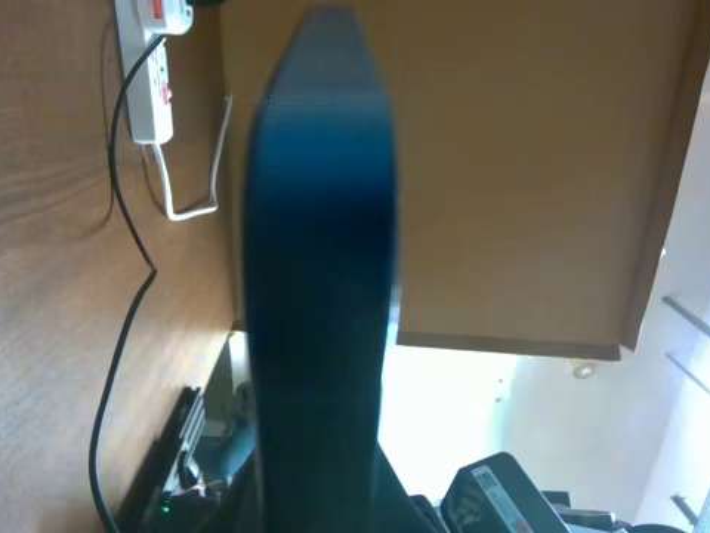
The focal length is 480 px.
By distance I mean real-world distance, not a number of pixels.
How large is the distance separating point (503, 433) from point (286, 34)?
269.3 cm

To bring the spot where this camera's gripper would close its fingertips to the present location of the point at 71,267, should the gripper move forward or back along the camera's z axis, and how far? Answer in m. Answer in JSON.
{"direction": "forward", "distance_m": 0.263}

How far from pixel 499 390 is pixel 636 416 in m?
0.819

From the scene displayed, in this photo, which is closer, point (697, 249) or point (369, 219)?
point (369, 219)

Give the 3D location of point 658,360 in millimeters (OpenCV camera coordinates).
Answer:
(1684, 522, 2746)

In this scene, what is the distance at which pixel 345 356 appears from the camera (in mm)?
55

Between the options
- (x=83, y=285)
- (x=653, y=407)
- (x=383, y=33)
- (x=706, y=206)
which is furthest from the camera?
(x=653, y=407)

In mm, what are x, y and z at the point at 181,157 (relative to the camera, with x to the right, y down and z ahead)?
(-224, -140, 604)

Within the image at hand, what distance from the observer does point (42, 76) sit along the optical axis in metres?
0.317

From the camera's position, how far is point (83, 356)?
37.8 cm

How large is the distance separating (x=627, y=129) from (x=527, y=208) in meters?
0.205

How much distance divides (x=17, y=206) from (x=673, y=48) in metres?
0.944

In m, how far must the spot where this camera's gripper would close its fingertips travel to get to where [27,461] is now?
0.318

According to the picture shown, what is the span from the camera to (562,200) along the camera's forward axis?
876mm

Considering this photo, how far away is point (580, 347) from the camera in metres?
0.966

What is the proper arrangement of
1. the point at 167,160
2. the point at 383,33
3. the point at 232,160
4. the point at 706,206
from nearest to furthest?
the point at 167,160, the point at 383,33, the point at 232,160, the point at 706,206

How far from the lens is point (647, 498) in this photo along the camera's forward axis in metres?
3.005

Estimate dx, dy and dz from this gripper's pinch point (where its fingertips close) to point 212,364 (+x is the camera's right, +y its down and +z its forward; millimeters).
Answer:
(-228, 127, 678)

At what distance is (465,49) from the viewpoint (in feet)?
2.619

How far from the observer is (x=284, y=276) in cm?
5.1

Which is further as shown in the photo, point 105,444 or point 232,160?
point 232,160

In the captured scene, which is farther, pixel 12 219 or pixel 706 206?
pixel 706 206

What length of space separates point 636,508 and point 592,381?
967mm

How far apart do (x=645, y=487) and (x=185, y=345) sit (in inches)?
130.34

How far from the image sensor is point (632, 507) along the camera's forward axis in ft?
9.960

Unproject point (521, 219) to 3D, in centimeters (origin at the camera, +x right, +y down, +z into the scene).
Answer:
(29.9, -8.4, 88.7)

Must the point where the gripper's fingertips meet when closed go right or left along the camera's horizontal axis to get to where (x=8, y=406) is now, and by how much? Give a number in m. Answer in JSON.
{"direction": "left", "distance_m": 0.213}
